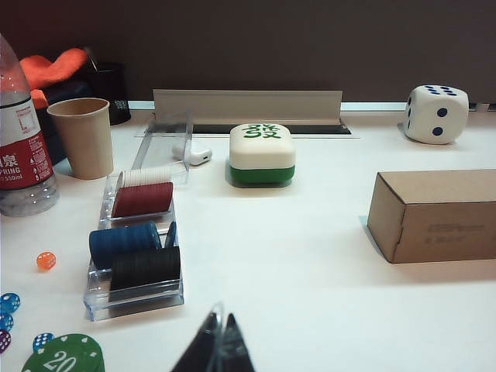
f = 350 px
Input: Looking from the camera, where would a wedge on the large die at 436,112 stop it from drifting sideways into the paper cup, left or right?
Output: left
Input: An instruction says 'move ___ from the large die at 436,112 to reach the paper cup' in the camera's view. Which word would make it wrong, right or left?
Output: right
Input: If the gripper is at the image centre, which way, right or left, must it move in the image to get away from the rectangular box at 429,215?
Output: left
